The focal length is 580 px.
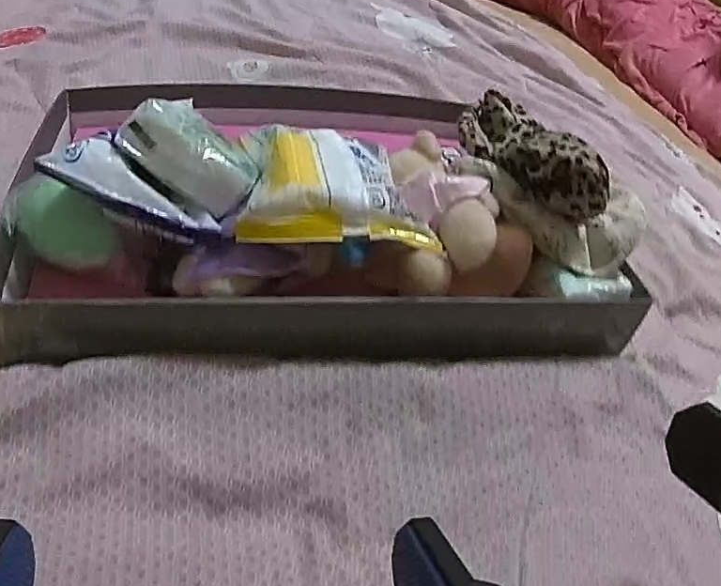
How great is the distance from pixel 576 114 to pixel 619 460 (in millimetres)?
429

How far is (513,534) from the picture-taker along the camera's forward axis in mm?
199

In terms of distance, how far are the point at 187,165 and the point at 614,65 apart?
0.883m

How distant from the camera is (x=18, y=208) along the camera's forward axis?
0.213 metres

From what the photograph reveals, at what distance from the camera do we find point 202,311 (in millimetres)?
196

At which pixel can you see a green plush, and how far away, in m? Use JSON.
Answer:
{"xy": [64, 223], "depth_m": 0.212}

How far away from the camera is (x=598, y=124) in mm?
559

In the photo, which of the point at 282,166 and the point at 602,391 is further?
the point at 602,391

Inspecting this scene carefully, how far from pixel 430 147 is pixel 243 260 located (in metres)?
0.123

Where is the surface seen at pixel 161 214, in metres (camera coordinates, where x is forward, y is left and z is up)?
(0.206, 0.073, 0.031)

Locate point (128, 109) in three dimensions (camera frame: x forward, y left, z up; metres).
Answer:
(0.356, 0.150, 0.129)

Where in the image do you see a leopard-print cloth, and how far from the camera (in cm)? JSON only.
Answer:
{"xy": [533, 158], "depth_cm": 24.8}

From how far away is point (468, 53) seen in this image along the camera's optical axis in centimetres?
59.2

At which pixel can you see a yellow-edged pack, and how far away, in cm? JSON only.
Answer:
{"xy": [317, 186], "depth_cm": 20.9}

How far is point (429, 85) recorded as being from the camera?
1.586 feet

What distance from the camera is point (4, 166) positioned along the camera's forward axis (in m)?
0.290

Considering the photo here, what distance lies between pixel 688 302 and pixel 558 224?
172 mm

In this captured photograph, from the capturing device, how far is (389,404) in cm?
22.1

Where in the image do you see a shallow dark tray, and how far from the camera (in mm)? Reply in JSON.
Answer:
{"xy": [317, 327], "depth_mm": 215}

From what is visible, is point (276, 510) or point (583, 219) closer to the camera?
point (276, 510)

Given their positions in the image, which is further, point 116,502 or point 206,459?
point 206,459
